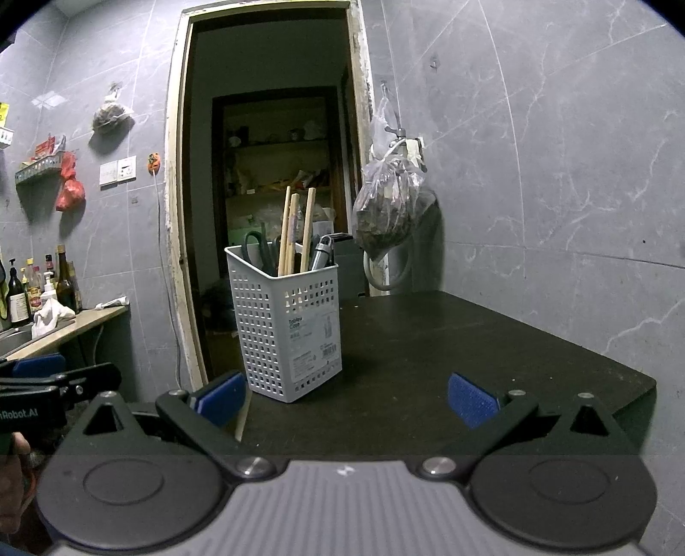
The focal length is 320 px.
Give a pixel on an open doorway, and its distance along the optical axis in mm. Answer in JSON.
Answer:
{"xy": [274, 170], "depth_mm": 2198}

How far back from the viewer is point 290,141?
2.155 metres

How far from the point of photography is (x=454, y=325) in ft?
1.909

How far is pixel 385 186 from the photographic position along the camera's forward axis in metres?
0.808

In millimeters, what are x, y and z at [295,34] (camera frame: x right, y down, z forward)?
(-360, -1869, 1661)

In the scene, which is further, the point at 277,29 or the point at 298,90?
the point at 298,90

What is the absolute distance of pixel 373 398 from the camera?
339 mm

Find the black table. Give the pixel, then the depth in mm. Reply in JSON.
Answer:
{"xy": [450, 342], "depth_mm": 491}

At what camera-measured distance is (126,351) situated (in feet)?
3.322

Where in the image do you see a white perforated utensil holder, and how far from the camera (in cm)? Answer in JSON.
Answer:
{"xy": [287, 329], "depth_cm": 32.7}

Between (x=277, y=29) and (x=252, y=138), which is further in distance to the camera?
(x=252, y=138)

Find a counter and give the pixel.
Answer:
(66, 332)

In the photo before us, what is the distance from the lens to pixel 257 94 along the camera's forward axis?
1997mm

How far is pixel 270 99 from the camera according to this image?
2063 mm

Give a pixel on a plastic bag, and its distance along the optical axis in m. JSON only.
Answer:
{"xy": [392, 210], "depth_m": 0.801}

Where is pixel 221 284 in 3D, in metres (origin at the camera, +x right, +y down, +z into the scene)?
(-0.828, -0.083, 2.008)

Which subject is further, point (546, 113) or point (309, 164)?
point (309, 164)

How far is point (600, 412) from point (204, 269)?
90.95 inches

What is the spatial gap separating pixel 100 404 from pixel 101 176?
1.288 m

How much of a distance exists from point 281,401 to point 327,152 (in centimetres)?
223.1

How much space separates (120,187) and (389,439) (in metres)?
1.217

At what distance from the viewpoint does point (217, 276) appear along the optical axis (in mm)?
2126
